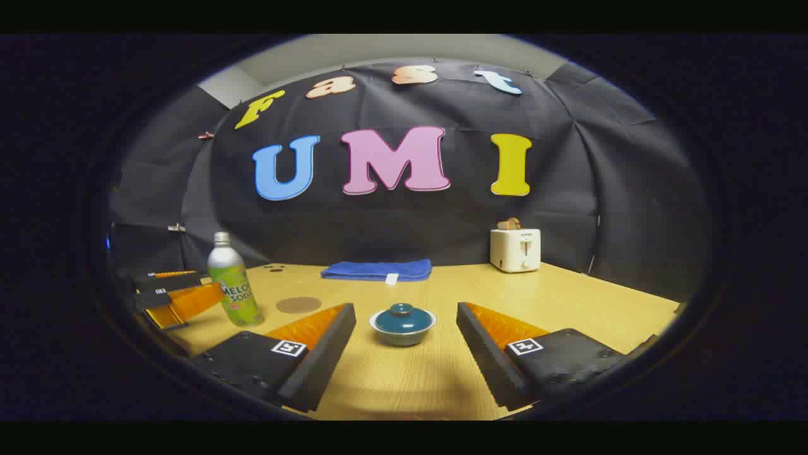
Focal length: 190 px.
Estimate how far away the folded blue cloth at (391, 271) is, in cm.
60.6
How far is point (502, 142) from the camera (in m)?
0.535
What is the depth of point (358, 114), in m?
0.521
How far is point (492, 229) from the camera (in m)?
0.660
